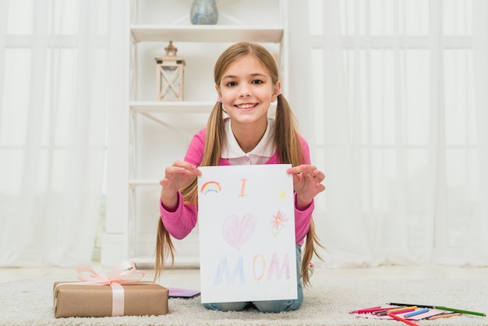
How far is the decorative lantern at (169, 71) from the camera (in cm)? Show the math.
Opposite edges: (169, 40), (174, 101)
Actual size parallel to the image plane ≈ 26.0 cm
Apparent size = sqrt((174 - 169)^2 + (101 - 40)^2) = 61 px
Focal length ≈ 590 px
Depth = focal length * actual size / apparent size = 590 * 26.0 / 61 = 251.5 cm
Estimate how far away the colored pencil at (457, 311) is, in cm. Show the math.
Opposite edges: (434, 307), (486, 315)
Actual size parallel to the image plane ≈ 11.3 cm
Apparent size = sqrt((486 - 434)^2 + (315 - 307)^2) = 53 px
Depth = focal length * actual size / apparent size = 590 * 11.3 / 53 = 125.8 cm
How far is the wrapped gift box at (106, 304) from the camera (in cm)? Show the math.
Opposite edges: (53, 299), (168, 299)
Actual size parallel to the image plane ≈ 23.8 cm
Apparent size = 168 - 53 = 115 px
Depth = focal length * actual size / apparent size = 590 * 23.8 / 115 = 122.1 cm
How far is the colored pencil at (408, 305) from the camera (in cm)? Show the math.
Opposite edges: (387, 303), (434, 307)
Actual size parallel to the image plane ≈ 10.7 cm
Apparent size = sqrt((434 - 387)^2 + (307 - 303)^2) = 47 px
Depth = focal length * actual size / apparent size = 590 * 10.7 / 47 = 134.3 cm
